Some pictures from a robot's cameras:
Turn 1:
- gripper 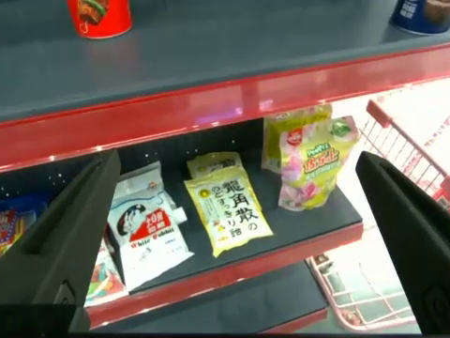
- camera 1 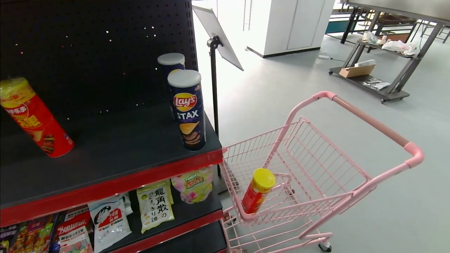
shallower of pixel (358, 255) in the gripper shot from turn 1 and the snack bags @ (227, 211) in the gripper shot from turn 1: snack bags @ (227, 211) in the gripper shot from turn 1
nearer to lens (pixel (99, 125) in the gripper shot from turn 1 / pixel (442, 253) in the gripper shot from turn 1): pixel (442, 253) in the gripper shot from turn 1
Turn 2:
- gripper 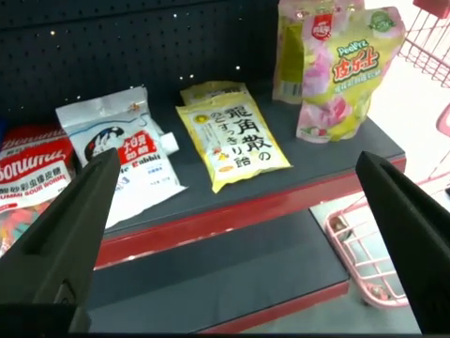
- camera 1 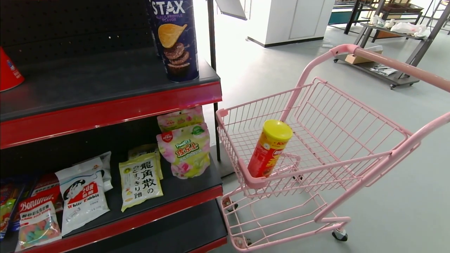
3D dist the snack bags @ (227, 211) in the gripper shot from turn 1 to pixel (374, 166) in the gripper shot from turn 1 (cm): 53.5
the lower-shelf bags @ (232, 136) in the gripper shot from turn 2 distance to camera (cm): 49.8
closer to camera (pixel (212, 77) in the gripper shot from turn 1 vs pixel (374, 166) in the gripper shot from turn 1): pixel (374, 166) in the gripper shot from turn 1
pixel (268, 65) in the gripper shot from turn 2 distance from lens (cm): 64.8
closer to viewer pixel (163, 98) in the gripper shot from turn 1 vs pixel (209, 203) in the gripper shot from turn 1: pixel (163, 98) in the gripper shot from turn 1
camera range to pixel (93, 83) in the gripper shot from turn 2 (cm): 54.4
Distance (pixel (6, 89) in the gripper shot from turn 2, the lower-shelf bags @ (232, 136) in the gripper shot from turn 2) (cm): 38.0
